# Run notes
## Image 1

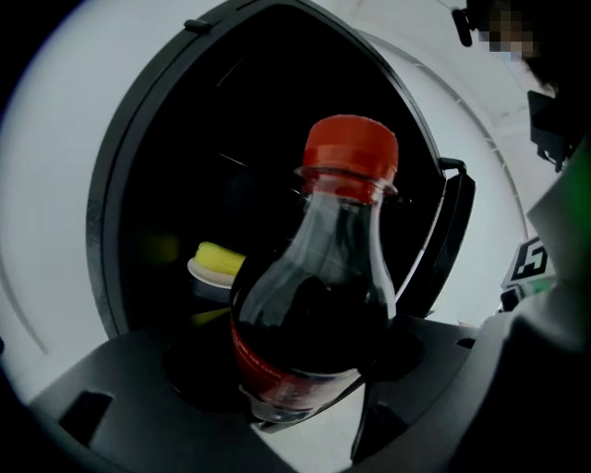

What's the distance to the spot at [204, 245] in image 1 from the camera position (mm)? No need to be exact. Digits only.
252

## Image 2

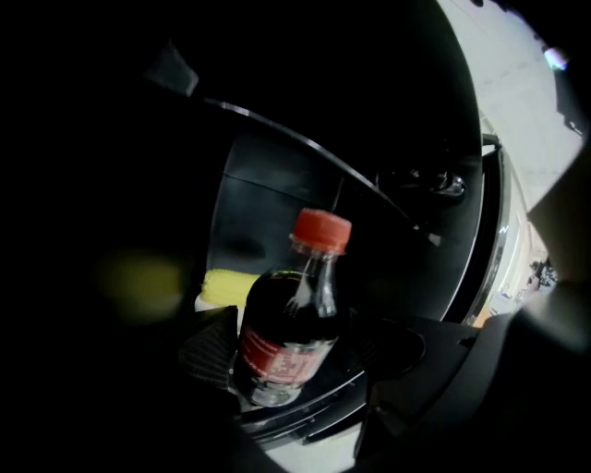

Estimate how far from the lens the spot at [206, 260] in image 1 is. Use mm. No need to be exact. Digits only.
243

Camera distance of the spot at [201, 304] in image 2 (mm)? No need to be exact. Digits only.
151

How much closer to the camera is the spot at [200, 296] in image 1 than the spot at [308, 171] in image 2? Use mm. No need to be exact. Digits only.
81

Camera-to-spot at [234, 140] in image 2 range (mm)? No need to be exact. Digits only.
218

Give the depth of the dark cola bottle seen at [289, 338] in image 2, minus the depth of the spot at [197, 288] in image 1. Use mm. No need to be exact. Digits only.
-135

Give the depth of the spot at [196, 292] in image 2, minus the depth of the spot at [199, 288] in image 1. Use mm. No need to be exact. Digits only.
-59

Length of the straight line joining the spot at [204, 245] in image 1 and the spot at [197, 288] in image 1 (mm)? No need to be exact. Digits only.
86

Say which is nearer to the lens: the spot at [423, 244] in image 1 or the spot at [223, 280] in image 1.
spot at [423, 244] in image 1

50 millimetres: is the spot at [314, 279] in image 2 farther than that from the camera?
Yes.

